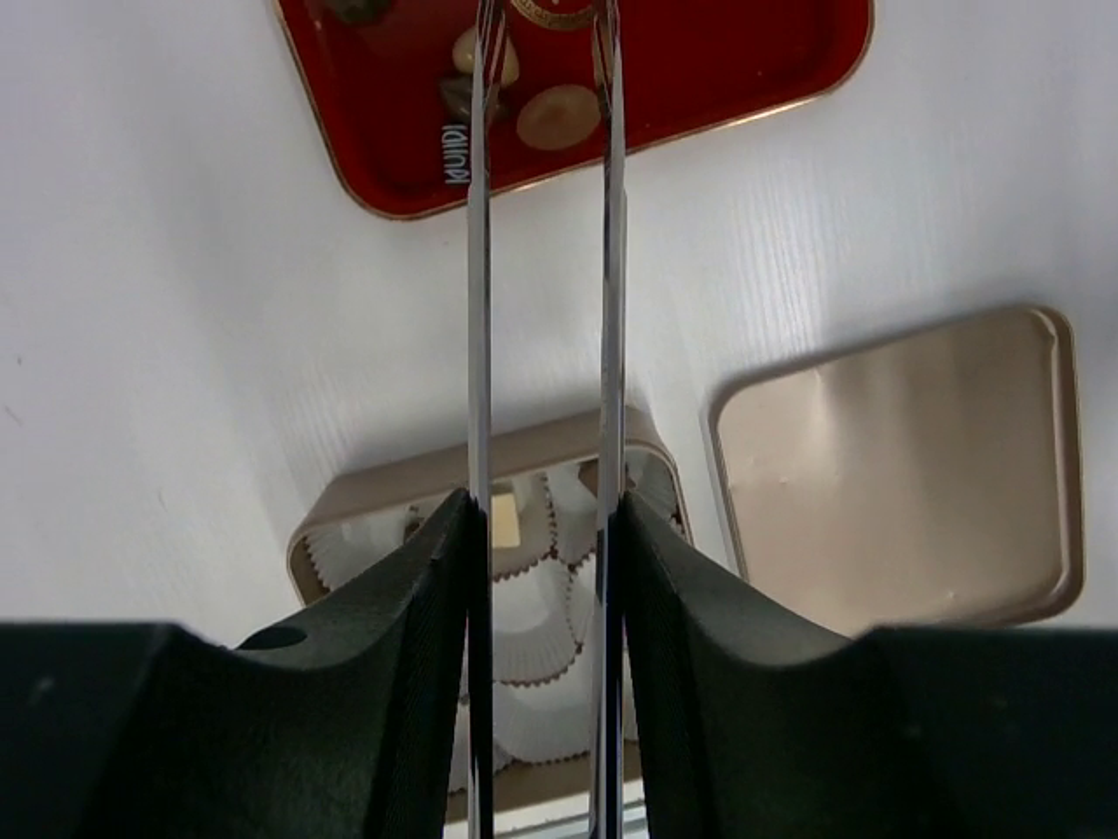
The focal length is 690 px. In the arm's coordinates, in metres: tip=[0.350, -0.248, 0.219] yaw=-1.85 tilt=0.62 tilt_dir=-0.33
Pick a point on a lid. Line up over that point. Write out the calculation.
Lid: pixel (902, 472)
Where the gripper would land: (533, 357)
Gap right in the picture ≈ 0.200 m
Gap up in the picture ≈ -0.063 m
Picture right, in the arm's axes = (cos(yaw), sin(yaw)) = (cos(-1.85), sin(-1.85)) = (-0.276, -0.961)
Picture up, in the arm's axes = (-sin(yaw), cos(yaw)) = (0.961, -0.276)
Move = gap right × picture right + gap up × picture up = 0.200 × (-0.276, -0.961) + (-0.063) × (0.961, -0.276) = (-0.116, -0.175) m
Goal = tip + move = (0.350, -0.248) + (-0.116, -0.175) = (0.234, -0.423) m
Length of the move = √((-0.116)² + (-0.175)²) = 0.210 m
Lined up to begin with (within 0.02 m)? 0.210 ≥ 0.02, so no
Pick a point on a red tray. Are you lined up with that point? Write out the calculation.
Red tray: pixel (708, 62)
Where the gripper would land: (533, 357)
Gap right in the picture ≈ 0.079 m
Gap up in the picture ≈ 0.136 m
Picture right, in the arm's axes = (cos(yaw), sin(yaw)) = (cos(-1.85), sin(-1.85)) = (-0.276, -0.961)
Picture up, in the arm's axes = (-sin(yaw), cos(yaw)) = (0.961, -0.276)
Move = gap right × picture right + gap up × picture up = 0.079 × (-0.276, -0.961) + 0.136 × (0.961, -0.276) = (0.109, -0.113) m
Goal = tip + move = (0.350, -0.248) + (0.109, -0.113) = (0.459, -0.361) m
Length of the move = √(0.109² + (-0.113)²) = 0.157 m
Lined up (within 0.02 m)? 0.157 ≥ 0.02, so no
